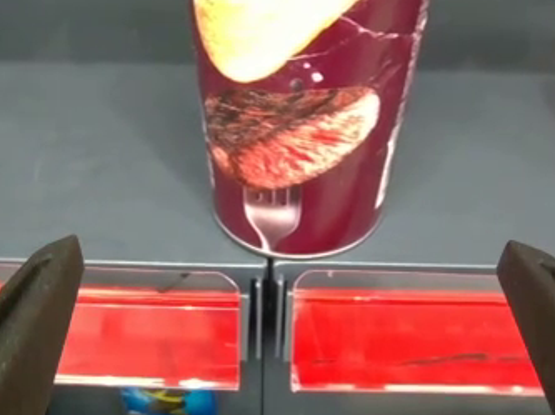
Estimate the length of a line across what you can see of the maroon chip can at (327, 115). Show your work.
True size ~ 6.1 cm
Edge pixels: (204, 115), (402, 115)
Apparent size = 402 - 204 = 198 px
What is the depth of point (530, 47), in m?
0.288
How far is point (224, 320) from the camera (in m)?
0.196
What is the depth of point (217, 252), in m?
0.199
